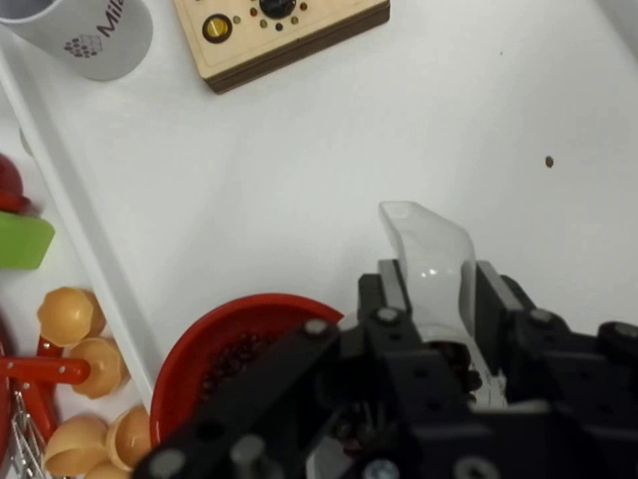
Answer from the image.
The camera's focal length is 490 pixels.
> Which is the more distant of the pale handle at (432, 243) and point (1, 144)?
point (1, 144)
> Point (204, 378) and point (494, 418): which one is nearer to the camera?
point (494, 418)
> As seen in the photo, which lies farther from the camera: point (40, 254) or point (479, 148)?
point (40, 254)
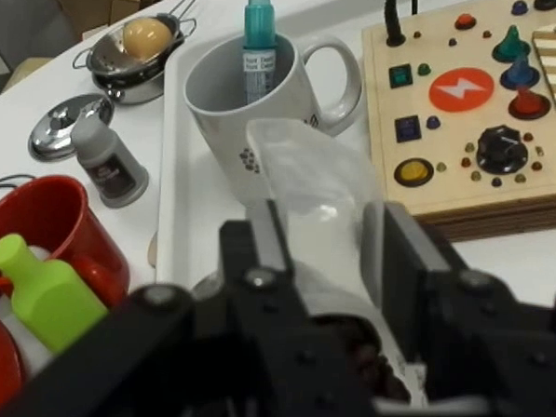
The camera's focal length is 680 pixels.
> Which is the more distant of the teal-capped tube at (258, 60) and point (488, 313)?
the teal-capped tube at (258, 60)
> Point (90, 401) and the mug at (223, 135): which one is nearer to the camera?
point (90, 401)
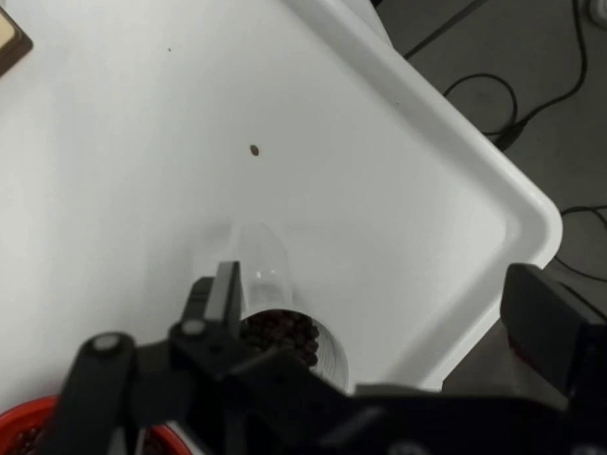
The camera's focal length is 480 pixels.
> Which is the more distant of the red bowl at (11, 419) and point (307, 297)?
point (307, 297)
> Point (334, 222) and the jug at (333, 357): which one is nearer to the camera?
the jug at (333, 357)
